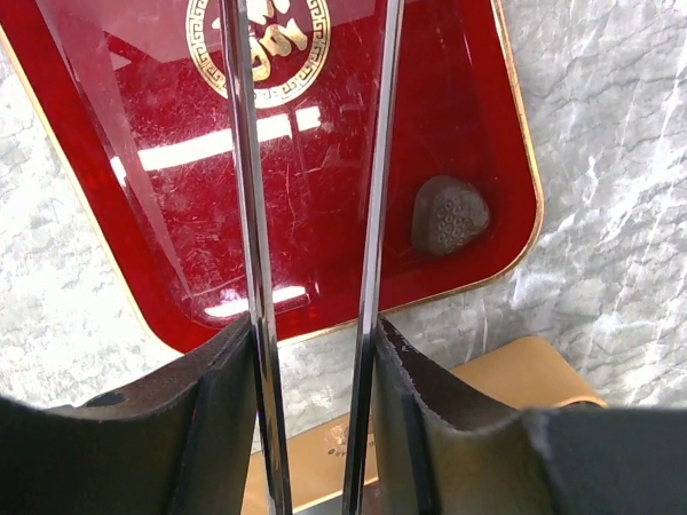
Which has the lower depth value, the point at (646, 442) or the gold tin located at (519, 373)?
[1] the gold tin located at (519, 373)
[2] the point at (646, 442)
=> 2
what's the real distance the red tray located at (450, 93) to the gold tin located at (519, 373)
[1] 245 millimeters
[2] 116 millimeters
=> 2
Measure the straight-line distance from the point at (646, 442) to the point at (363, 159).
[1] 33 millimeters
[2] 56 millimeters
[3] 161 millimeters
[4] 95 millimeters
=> 3
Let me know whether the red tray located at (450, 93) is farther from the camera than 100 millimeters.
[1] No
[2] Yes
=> 2
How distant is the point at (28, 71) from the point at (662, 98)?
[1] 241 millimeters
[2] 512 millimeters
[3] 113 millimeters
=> 1
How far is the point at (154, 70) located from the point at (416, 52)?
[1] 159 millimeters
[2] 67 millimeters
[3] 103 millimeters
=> 3
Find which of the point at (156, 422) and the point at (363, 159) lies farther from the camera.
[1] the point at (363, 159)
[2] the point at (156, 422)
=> 1
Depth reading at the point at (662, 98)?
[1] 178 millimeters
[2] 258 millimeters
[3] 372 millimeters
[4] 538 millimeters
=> 1
